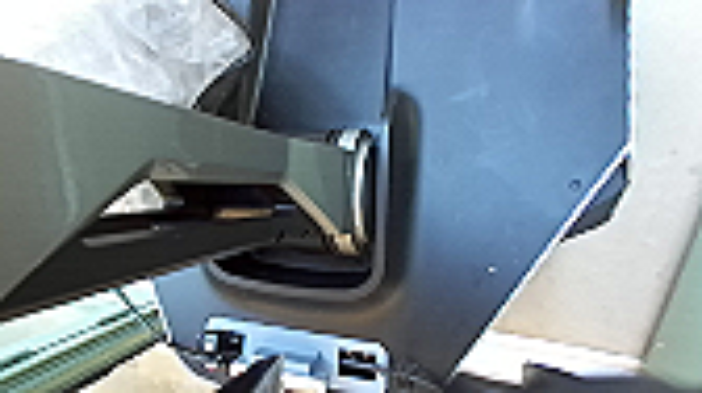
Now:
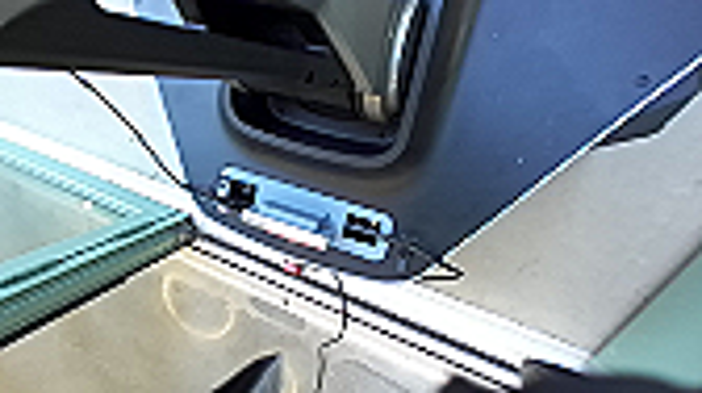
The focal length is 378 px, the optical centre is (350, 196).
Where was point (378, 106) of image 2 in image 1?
[349, 243]
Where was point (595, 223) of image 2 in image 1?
[589, 309]
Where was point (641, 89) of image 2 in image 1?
[577, 193]
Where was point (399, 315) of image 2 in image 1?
out of view
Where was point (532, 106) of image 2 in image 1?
[489, 219]
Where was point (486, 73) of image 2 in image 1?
[441, 196]
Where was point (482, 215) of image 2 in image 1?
[471, 329]
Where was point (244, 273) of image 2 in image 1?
out of view
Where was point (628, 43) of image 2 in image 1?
[554, 156]
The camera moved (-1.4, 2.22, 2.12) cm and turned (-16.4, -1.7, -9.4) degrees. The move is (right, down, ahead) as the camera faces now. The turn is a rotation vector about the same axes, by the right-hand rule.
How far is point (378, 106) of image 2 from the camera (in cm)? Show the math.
Match in image 1: (349, 243)
Lens distortion: small
Without the rotation = (349, 243) rotated by (16.4, 1.7, 9.4) degrees = (362, 135)
Disparity in y = 135 - 106 = 29 px
Pixels from centre = 135 - 196 = -61 px
Depth = (focal length * move down - pixels from centre * move ahead) / disparity = (378 * 2.22 - (-61) * 2.12) / 29 = (839.16 - (-129.32)) / 29 = 968.48 / 29 = 33.4 cm
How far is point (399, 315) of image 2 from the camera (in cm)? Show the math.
Match in image 1: out of view, so can't triangulate
Depth: about 83.2 cm
